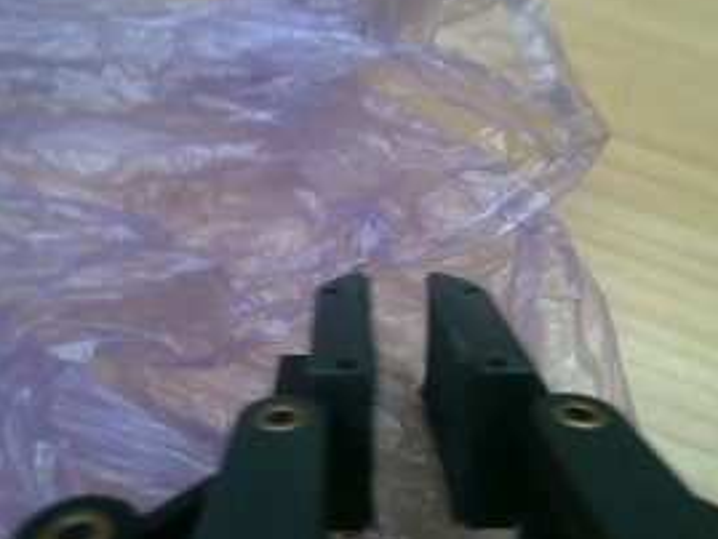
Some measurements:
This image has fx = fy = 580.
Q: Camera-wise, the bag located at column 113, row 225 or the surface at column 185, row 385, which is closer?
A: the surface at column 185, row 385
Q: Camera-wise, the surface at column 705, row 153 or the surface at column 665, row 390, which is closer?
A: the surface at column 665, row 390
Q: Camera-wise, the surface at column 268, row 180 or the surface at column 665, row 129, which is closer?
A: the surface at column 268, row 180
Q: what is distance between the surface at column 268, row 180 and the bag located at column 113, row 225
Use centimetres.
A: 3.4 cm
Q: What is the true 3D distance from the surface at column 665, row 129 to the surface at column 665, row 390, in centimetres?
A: 7.6 cm
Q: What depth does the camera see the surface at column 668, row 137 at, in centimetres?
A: 15.5 cm
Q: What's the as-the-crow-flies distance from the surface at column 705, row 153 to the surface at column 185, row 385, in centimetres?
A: 14.1 cm
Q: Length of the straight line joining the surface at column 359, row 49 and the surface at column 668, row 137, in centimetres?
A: 8.7 cm
